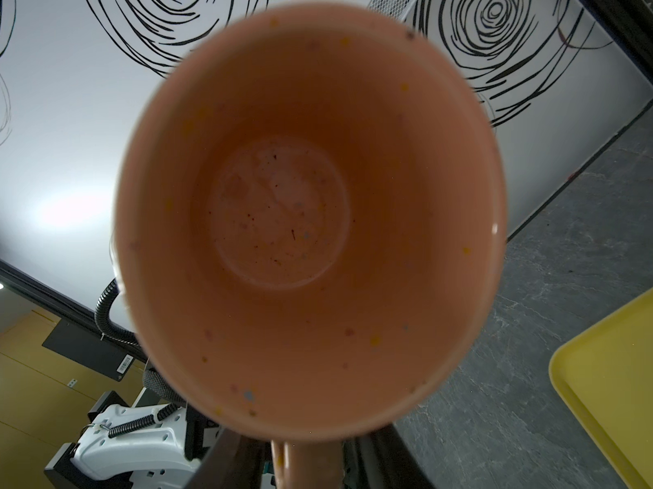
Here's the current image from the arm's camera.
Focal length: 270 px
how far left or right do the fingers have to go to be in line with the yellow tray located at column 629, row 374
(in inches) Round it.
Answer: Probably 12in to the right.
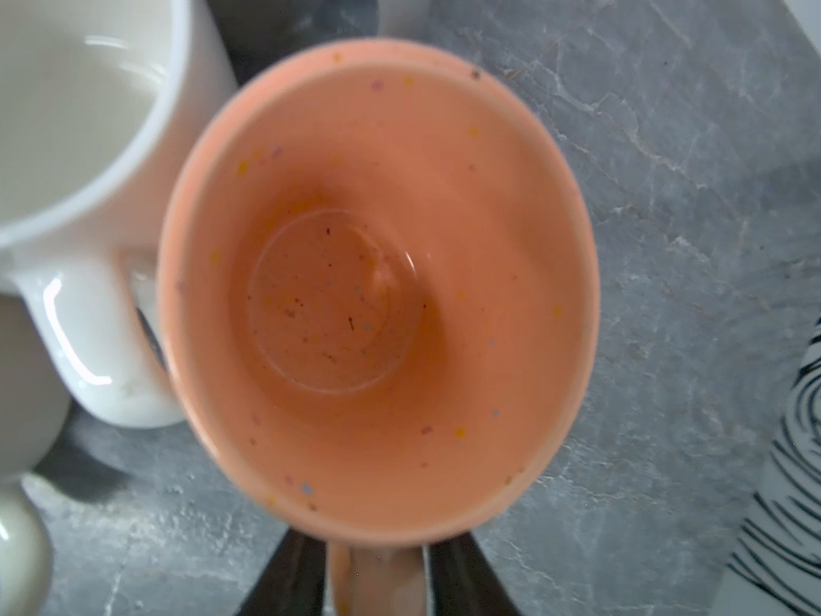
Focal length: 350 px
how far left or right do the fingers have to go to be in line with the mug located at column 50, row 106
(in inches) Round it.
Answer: Probably 4in to the left.
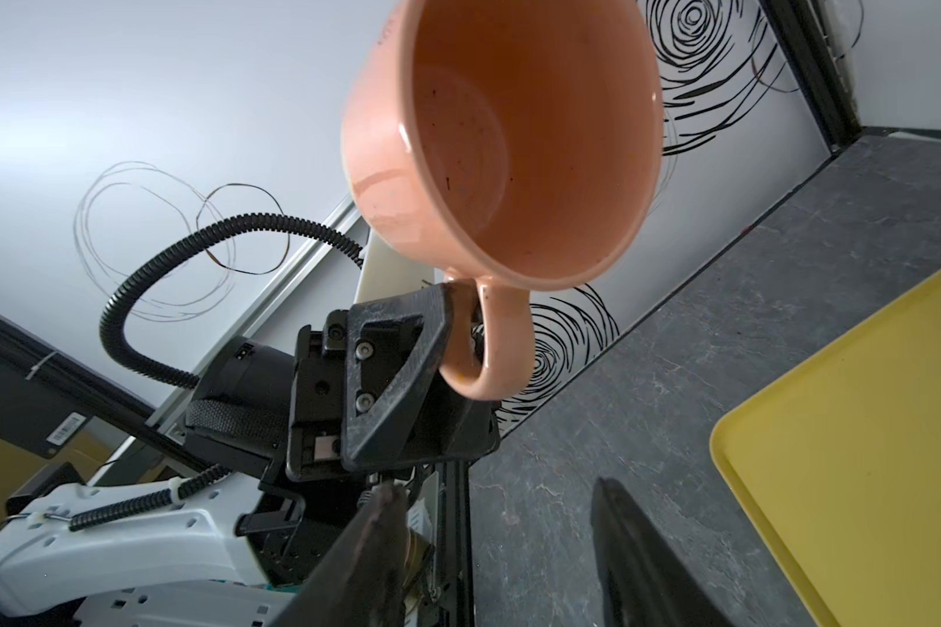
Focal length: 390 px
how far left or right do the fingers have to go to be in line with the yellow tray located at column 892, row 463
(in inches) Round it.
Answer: Probably 11in to the right.
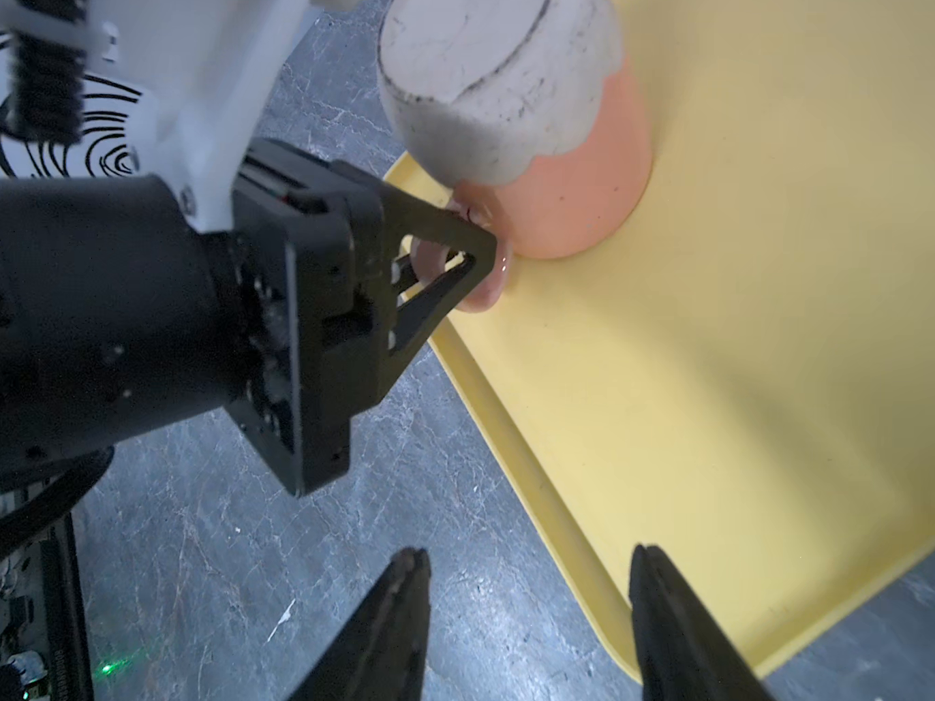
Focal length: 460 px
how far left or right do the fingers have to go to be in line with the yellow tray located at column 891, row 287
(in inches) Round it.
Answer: Probably 5in to the right.
